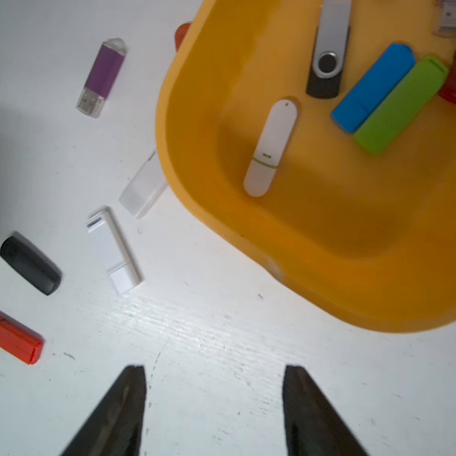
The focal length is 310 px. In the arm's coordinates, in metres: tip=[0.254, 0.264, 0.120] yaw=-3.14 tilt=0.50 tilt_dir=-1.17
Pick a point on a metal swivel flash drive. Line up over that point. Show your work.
Metal swivel flash drive: at (332, 34)
Where the gripper would land: (240, 288)
Gap right in the image ≈ 0.053 m
Gap up in the image ≈ 0.145 m
Image right, in the arm's axes = (cos(yaw), sin(yaw)) = (cos(-3.14), sin(-3.14)) = (-1.000, -0.002)
Image up, in the arm's axes = (-sin(yaw), cos(yaw)) = (0.002, -1.000)
Move = gap right · image right + gap up · image up = 0.053 · (-1.000, -0.002) + 0.145 · (0.002, -1.000) = (-0.053, -0.145) m
New position = tip + move = (0.254, 0.264) + (-0.053, -0.145) = (0.201, 0.119) m
Distance to move = √((-0.053)² + (-0.145)²) = 0.154 m
Lined up before moving (within 0.02 m)? 0.154 ≥ 0.02, so no
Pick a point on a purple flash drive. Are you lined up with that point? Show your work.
Purple flash drive: at (111, 55)
Where the gripper would land: (240, 288)
Gap right in the image ≈ -0.090 m
Gap up in the image ≈ 0.147 m
Image right, in the arm's axes = (cos(yaw), sin(yaw)) = (cos(-3.14), sin(-3.14)) = (-1.000, -0.002)
Image up, in the arm's axes = (-sin(yaw), cos(yaw)) = (0.002, -1.000)
Move = gap right · image right + gap up · image up = -0.090 · (-1.000, -0.002) + 0.147 · (0.002, -1.000) = (0.090, -0.147) m
New position = tip + move = (0.254, 0.264) + (0.090, -0.147) = (0.344, 0.117) m
Distance to move = √(0.090² + (-0.147)²) = 0.172 m
Lined up (within 0.02 m)? 0.172 ≥ 0.02, so no
